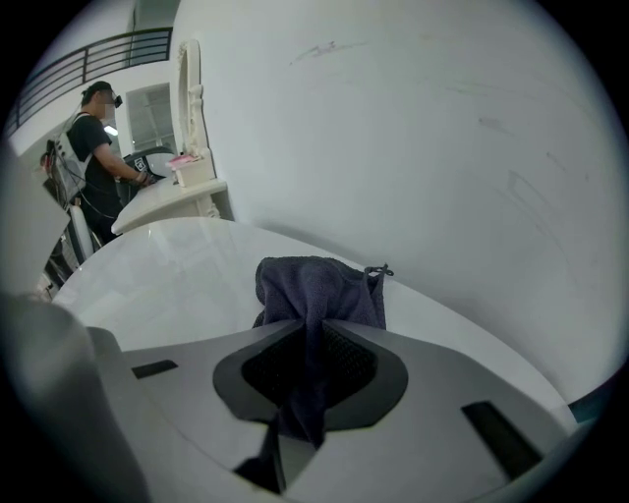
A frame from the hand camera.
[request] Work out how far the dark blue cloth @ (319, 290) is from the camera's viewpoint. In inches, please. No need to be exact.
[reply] 4 inches
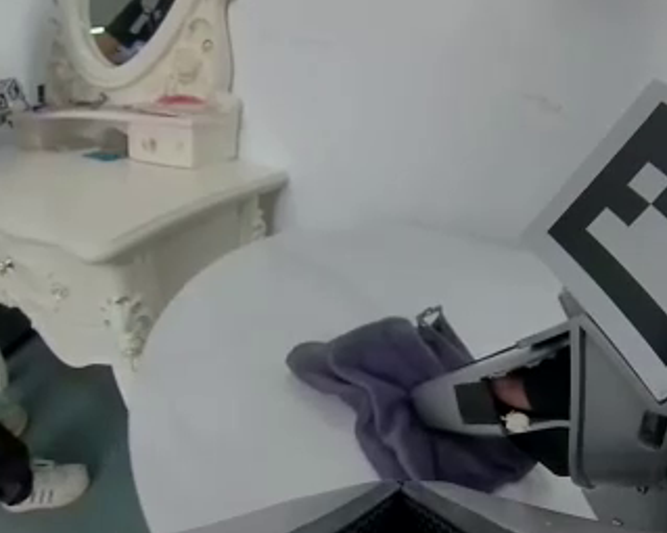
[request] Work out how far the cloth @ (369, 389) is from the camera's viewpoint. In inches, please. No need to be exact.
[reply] 6 inches
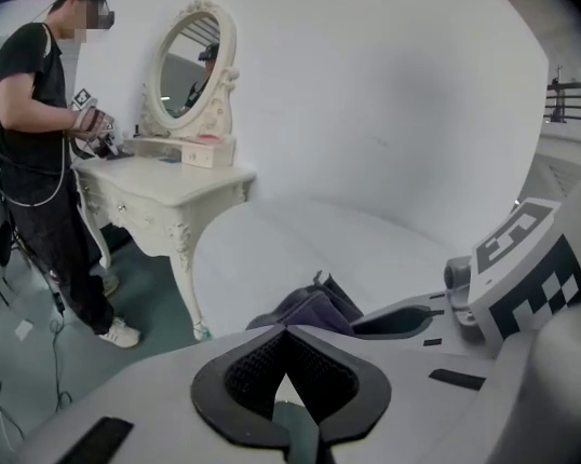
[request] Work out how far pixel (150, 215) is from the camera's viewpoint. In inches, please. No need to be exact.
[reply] 14 inches
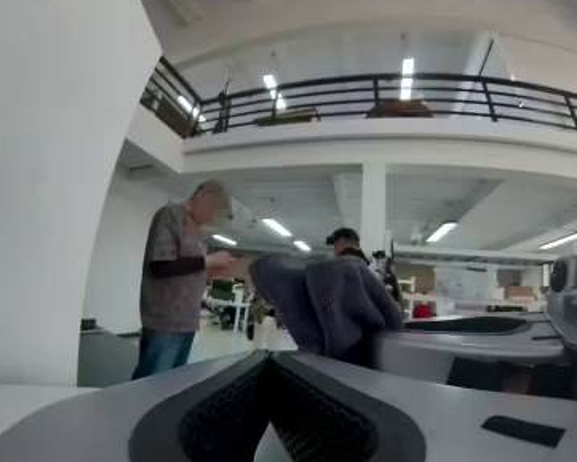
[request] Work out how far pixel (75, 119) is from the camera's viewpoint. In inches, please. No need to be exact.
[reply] 21 inches
